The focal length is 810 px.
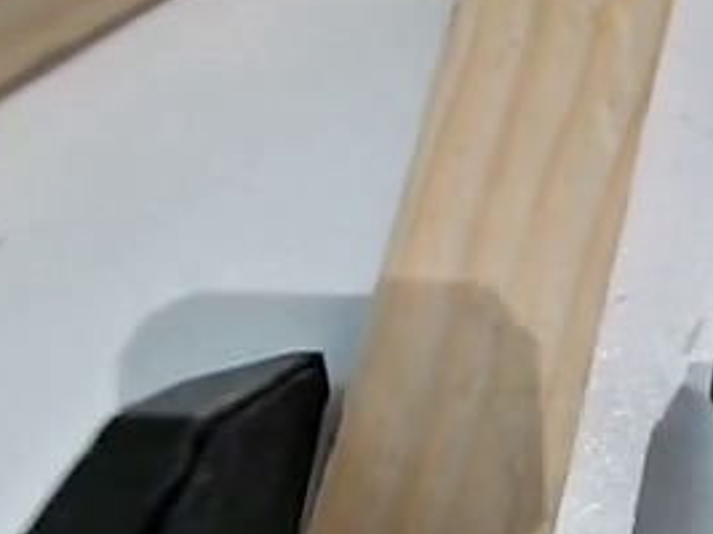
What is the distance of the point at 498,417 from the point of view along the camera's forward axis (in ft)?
0.292

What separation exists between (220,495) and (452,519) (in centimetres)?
2.7

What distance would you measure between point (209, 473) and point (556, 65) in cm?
6.2

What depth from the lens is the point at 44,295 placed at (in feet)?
0.371

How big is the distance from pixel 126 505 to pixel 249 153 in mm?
60

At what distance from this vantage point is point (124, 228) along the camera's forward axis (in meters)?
0.115

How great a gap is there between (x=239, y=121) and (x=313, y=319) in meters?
0.029

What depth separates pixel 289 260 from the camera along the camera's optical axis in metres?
0.112

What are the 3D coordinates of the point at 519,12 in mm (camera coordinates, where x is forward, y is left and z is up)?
(102, -20, 32)

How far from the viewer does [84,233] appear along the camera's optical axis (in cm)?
11.5

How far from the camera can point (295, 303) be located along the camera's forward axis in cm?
11.1

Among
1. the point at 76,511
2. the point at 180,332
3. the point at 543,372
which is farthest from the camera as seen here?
the point at 180,332

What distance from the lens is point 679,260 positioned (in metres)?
0.105

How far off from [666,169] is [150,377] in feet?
0.243

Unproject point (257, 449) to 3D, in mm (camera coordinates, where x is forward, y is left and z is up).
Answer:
(83, 10, -18)

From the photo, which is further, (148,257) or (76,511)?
(148,257)

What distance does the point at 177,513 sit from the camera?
0.066 meters

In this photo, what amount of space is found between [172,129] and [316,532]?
58 mm

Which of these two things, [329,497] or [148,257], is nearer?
[329,497]

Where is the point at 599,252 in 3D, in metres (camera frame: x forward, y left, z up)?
(0.093, -0.028, 0.002)

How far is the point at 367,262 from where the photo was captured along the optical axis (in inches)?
4.38

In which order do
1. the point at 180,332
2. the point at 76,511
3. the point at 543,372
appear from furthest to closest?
the point at 180,332 → the point at 543,372 → the point at 76,511

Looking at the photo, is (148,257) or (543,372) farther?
(148,257)
